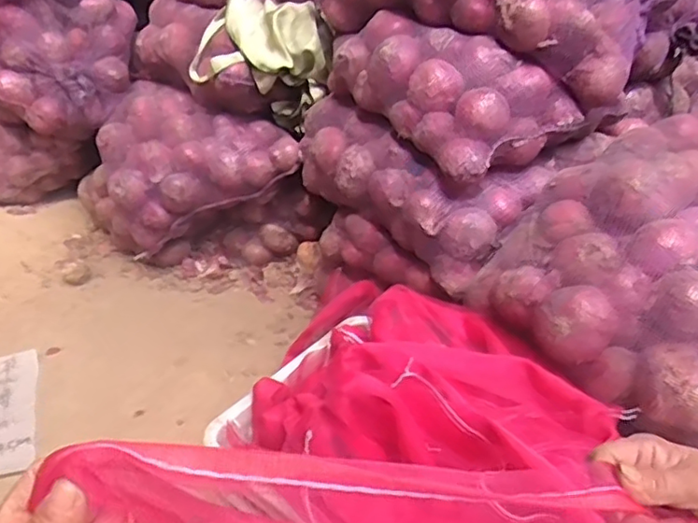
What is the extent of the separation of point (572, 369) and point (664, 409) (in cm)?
12.2

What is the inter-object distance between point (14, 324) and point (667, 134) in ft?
4.385

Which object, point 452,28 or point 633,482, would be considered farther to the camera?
point 452,28

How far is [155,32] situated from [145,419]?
890 mm

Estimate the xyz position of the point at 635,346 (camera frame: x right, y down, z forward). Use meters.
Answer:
(0.379, 0.113, 0.807)

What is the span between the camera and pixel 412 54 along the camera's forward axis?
104.6 centimetres

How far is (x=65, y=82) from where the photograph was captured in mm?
1365

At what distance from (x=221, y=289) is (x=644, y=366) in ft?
3.246

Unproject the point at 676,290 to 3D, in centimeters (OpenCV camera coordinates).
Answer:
(39.9, 3.6, 74.5)

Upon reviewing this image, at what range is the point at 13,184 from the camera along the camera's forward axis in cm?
158.9

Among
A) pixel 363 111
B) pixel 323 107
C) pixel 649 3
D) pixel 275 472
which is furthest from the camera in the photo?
pixel 323 107

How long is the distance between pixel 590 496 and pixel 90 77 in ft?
4.460

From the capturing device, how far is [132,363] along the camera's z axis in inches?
50.72

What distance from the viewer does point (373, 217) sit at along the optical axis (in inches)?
46.95

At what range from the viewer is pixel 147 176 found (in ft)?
4.446

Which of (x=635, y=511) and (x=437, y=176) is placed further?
(x=437, y=176)

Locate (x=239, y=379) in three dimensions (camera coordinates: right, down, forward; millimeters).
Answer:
(-226, 244, 1270)

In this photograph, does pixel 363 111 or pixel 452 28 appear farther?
pixel 363 111

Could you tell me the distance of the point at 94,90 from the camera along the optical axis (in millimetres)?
1401

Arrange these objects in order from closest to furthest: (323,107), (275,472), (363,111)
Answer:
(275,472) < (363,111) < (323,107)

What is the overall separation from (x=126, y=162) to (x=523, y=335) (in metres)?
0.935

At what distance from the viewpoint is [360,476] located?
0.349 metres

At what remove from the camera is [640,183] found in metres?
0.821
